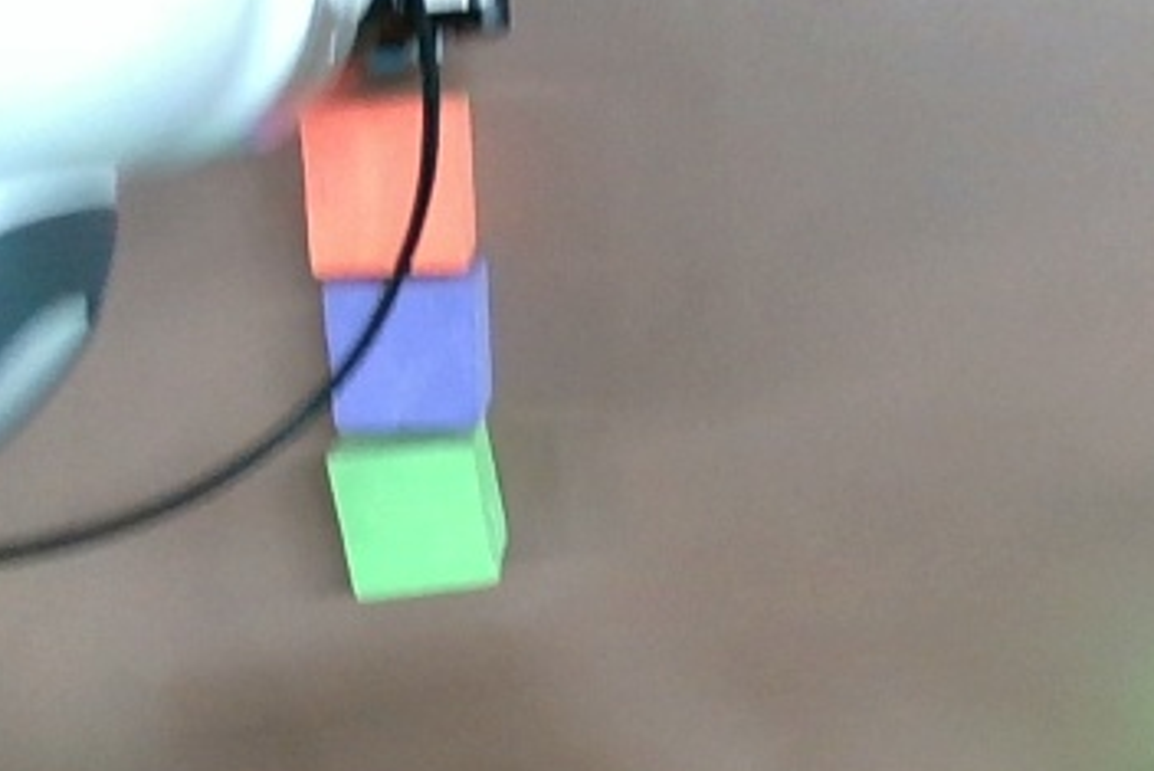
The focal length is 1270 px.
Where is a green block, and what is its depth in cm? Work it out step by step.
Location: (421, 503)
Edges: (339, 524), (498, 503)
Span in pixels = √((498 − 339)² + (524 − 503)²) = 160 px
Actual span ≈ 6.4 cm
Depth = focal length × actual span ÷ span in pixels = 1270 × 6.4 ÷ 160 = 50.8 cm
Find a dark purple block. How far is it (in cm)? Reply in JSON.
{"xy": [421, 382], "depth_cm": 49.3}
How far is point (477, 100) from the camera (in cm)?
52.3
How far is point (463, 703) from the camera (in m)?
0.599
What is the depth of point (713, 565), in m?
0.584
